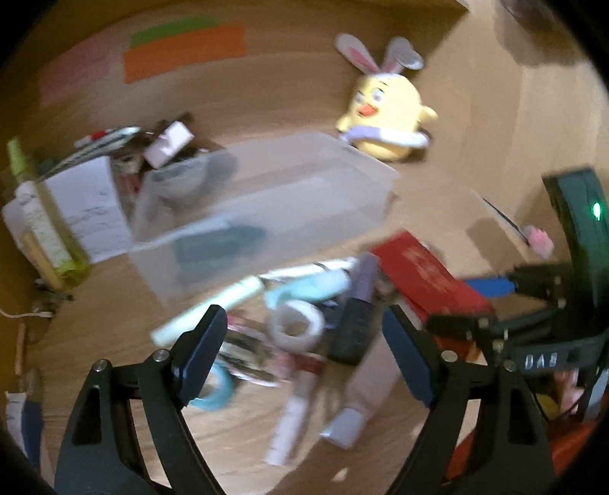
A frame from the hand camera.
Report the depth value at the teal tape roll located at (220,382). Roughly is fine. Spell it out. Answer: Five inches
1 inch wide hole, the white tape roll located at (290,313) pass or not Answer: No
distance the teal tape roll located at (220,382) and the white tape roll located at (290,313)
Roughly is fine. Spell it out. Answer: Three inches
